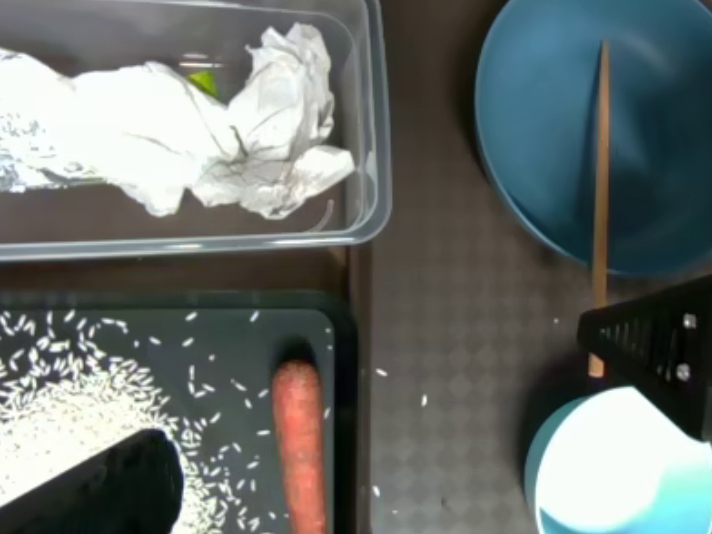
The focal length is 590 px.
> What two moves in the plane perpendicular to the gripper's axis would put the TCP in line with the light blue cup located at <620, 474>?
right by 4.6 inches; down by 9.2 inches
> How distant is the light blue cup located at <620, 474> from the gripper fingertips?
13.3 inches
